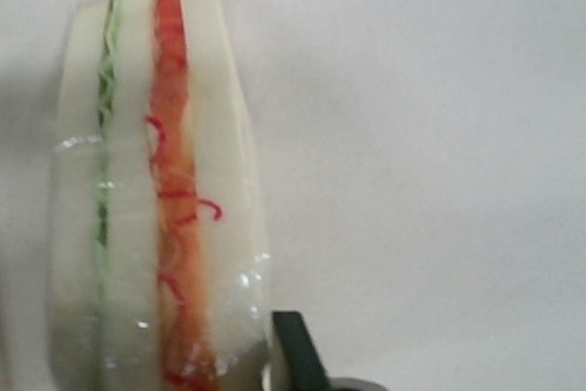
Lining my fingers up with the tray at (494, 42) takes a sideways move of 108 mm right.
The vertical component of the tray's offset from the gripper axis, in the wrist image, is 65 mm up.
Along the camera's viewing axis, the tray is 223 mm out.
